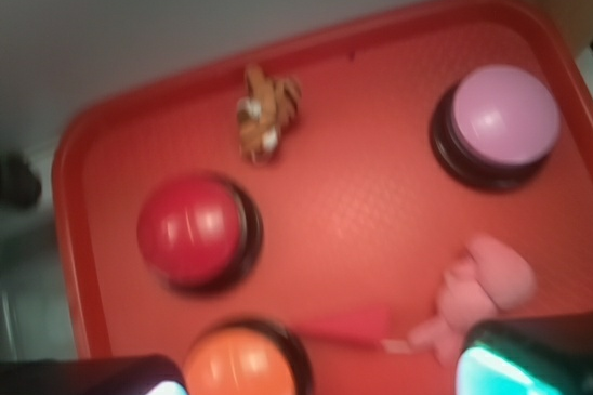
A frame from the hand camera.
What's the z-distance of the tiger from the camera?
24 cm
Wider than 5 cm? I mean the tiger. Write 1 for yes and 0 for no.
0
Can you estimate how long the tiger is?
6 cm
